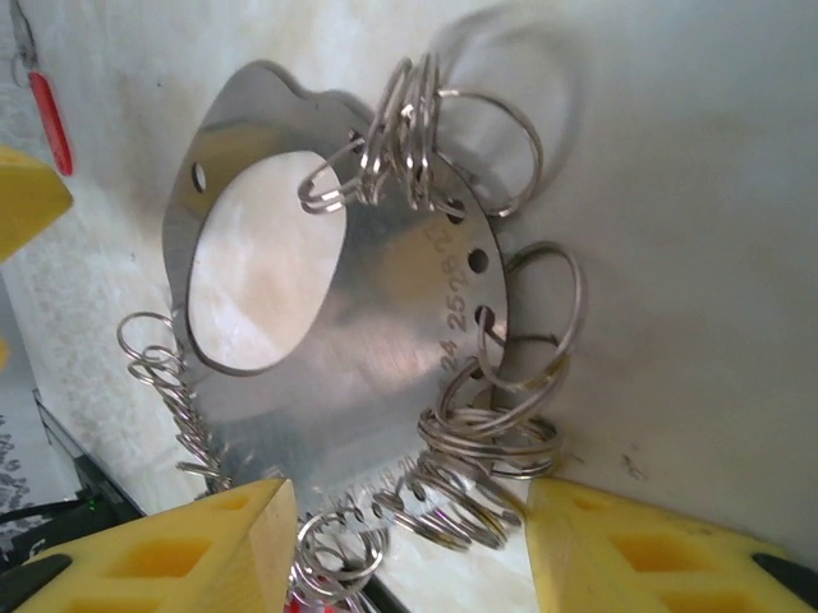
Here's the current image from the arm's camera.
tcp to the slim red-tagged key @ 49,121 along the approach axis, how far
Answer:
0.191 m
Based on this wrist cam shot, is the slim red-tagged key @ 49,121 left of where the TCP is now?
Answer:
yes
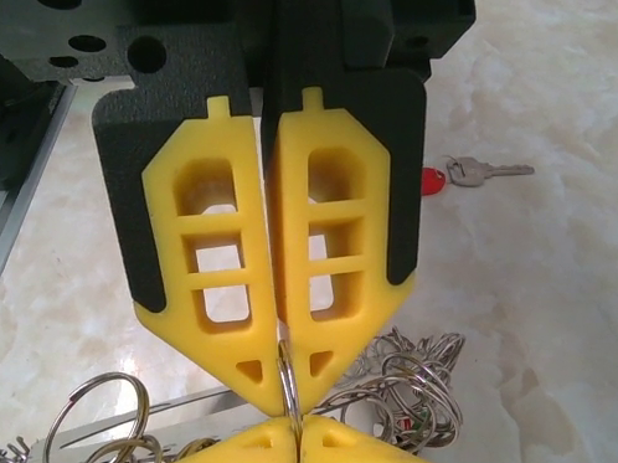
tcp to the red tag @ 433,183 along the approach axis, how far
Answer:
0.223 m
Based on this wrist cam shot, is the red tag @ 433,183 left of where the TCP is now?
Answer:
no
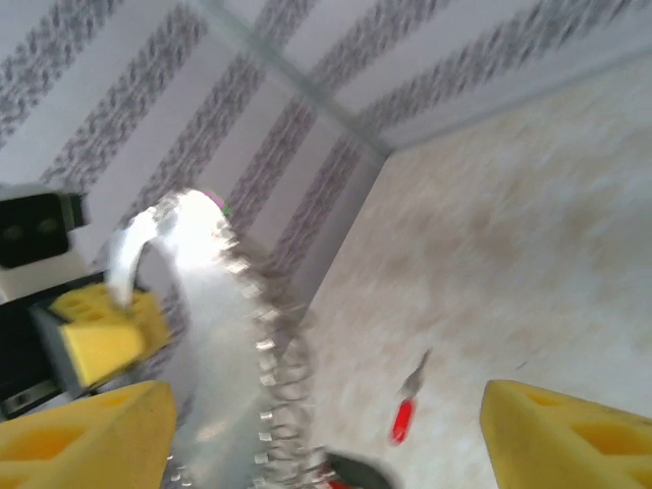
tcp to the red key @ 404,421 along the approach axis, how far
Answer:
0.237 m
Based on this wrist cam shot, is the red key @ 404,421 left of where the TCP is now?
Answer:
no
